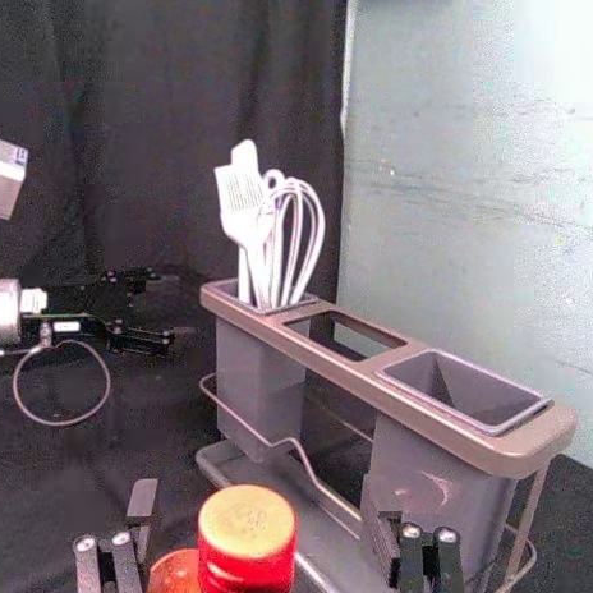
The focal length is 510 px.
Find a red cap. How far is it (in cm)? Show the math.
Pixel: (249, 543)
Endpoints: (197, 543), (297, 543)
Apparent size = 297 - 197 = 100 px
True size ~ 2.9 cm
Distance from the camera = focal length * true size / apparent size = 510 * 2.9 / 100 = 14.8 cm
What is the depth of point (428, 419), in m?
0.220
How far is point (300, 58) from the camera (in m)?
0.875
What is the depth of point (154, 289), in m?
0.512
